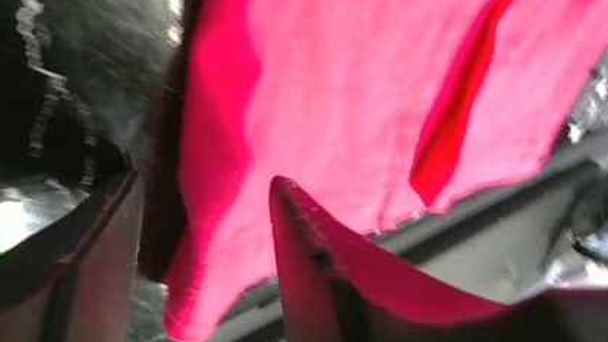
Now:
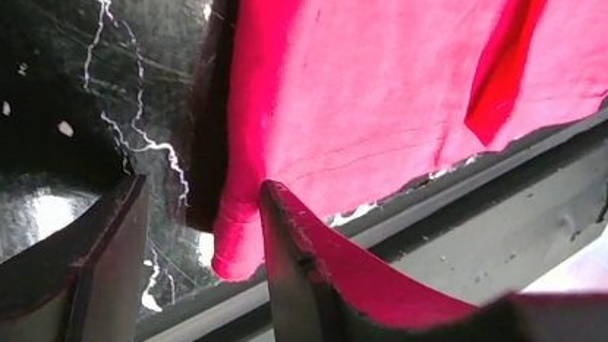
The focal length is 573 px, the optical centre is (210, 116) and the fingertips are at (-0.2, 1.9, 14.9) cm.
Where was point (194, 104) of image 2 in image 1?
[143, 170]
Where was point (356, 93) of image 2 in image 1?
[303, 158]
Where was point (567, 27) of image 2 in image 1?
[506, 96]
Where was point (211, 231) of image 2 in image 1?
[164, 283]
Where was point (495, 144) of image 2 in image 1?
[438, 203]
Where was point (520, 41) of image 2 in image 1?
[461, 109]
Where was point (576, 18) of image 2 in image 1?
[514, 88]
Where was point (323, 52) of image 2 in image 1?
[270, 121]
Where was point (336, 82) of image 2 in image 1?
[283, 149]
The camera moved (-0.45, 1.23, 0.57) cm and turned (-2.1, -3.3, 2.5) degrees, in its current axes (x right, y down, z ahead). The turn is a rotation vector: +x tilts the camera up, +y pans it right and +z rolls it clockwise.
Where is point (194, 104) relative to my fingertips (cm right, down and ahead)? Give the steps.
In image 1: (143, 170)
Lens distortion: small
With the camera's turn undone = (143, 170) rotated by (2.1, 3.3, -2.5) degrees = (178, 151)
Shift in y = 151 - 104 = 47 px
Pixels from centre = 151 - 116 = 35 px
Depth = (focal length × move down - pixels from centre × move ahead) / shift = (573 × 1.23 - 35 × 0.57) / 47 = (704.79 - 19.95) / 47 = 684.84 / 47 = 14.6 cm
Right of the camera = (x - centre x) × depth / focal length = (194 - 210) × 14.6 / 573 = -0.4 cm
Down from the camera = (y - centre y) × depth / focal length = (104 - 116) × 14.6 / 573 = -0.3 cm
Offset = (right, down, depth) - fingertips = (-0.4, -0.3, 14.6) - (-0.2, 1.9, 14.9) = (-0.2, -2.2, -0.3) cm
Between the fingers? maybe
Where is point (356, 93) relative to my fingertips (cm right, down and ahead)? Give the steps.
In image 1: (303, 158)
Lens distortion: small
With the camera's turn undone = (303, 158) rotated by (2.1, 3.3, -2.5) degrees = (338, 132)
Shift in y = 132 - 93 = 39 px
Pixels from centre = 132 - 116 = 16 px
Depth = (focal length × move down - pixels from centre × move ahead) / shift = (573 × 1.23 - 16 × 0.57) / 39 = (704.79 - 9.12) / 39 = 695.67 / 39 = 17.8 cm
Right of the camera = (x - centre x) × depth / focal length = (356 - 210) × 17.8 / 573 = 4.5 cm
Down from the camera = (y - centre y) × depth / focal length = (93 - 116) × 17.8 / 573 = -0.7 cm
Offset = (right, down, depth) - fingertips = (4.5, -0.7, 17.8) - (-0.2, 1.9, 14.9) = (4.7, -2.6, 2.9) cm
Between the fingers? no
